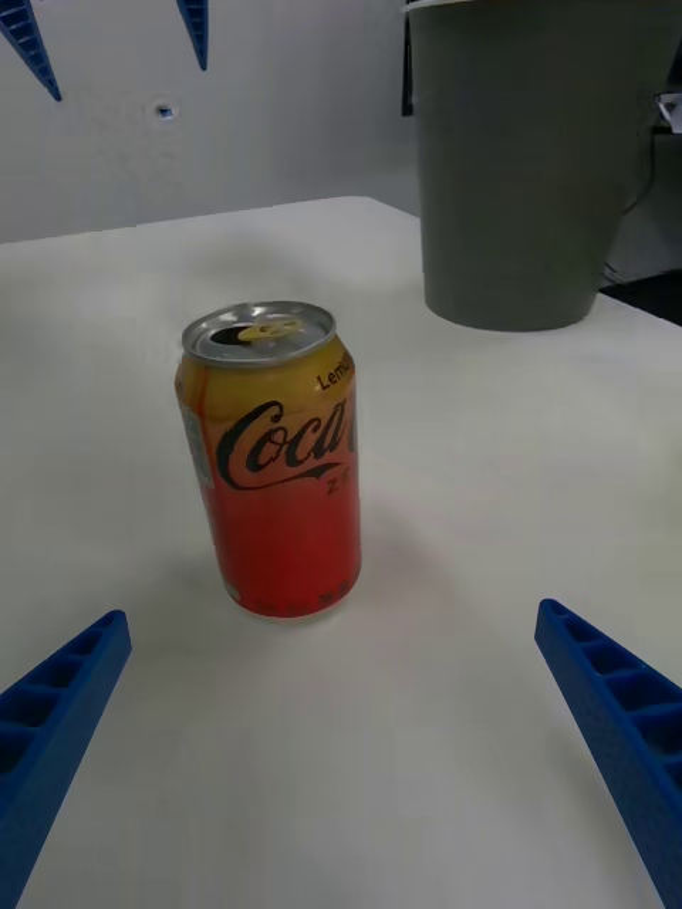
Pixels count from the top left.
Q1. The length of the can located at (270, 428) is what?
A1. It comes to about 0.129 meters.

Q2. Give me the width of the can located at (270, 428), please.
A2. It measures about 0.061 meters.

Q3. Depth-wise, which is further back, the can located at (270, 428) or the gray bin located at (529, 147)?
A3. The gray bin, by depth.

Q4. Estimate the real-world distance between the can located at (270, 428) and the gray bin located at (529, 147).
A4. Close to 0.336 meters.

